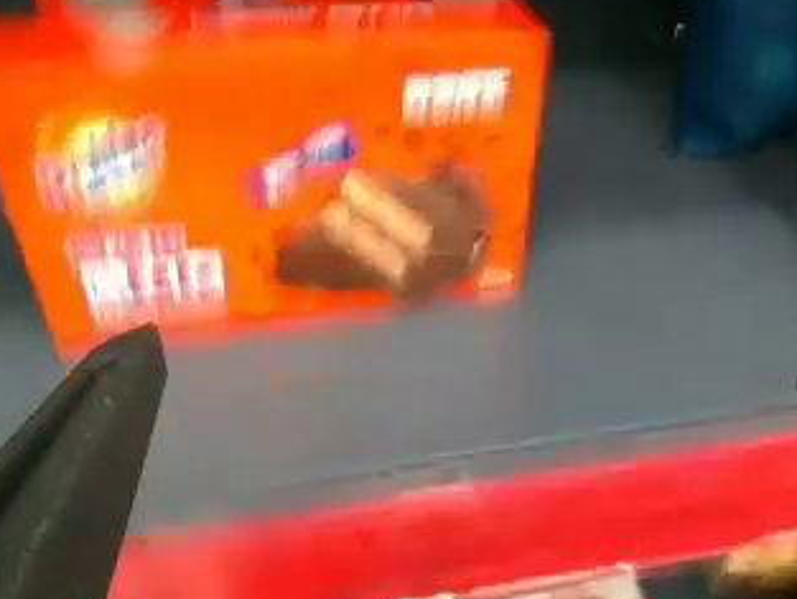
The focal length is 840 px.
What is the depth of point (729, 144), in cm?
42.0
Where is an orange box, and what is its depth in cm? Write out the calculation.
Pixel: (266, 161)
Opposite edges: (1, 189), (532, 162)
Apparent span = sqrt((532 - 1)^2 + (189 - 162)^2) = 532 px
Real span: about 17.9 cm
Depth = focal length * real span / apparent span = 840 * 17.9 / 532 = 28.3 cm
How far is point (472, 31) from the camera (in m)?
0.273
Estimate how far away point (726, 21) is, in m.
0.398
